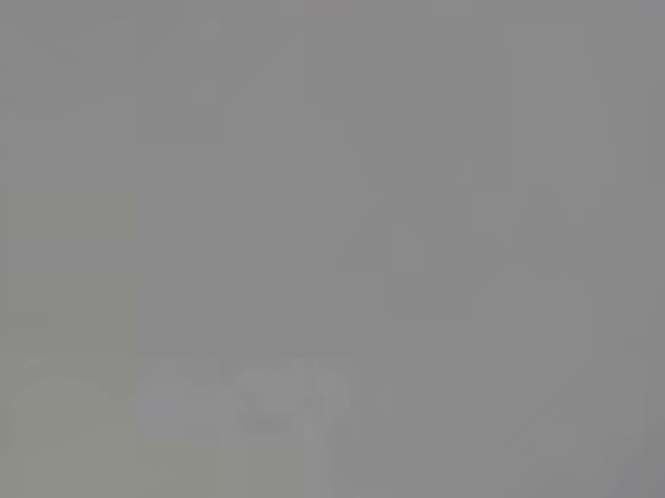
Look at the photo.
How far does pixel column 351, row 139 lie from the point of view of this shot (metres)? 0.48 metres.
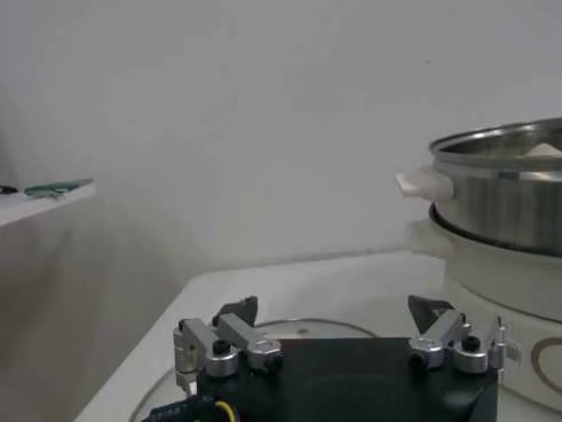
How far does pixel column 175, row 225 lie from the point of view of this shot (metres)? 0.75 metres.
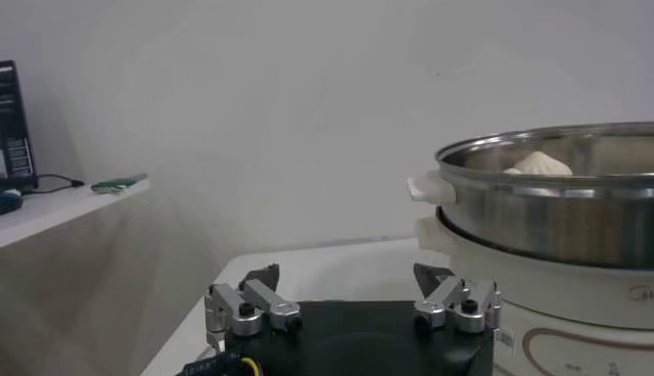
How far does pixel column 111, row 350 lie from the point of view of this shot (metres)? 0.89 metres.
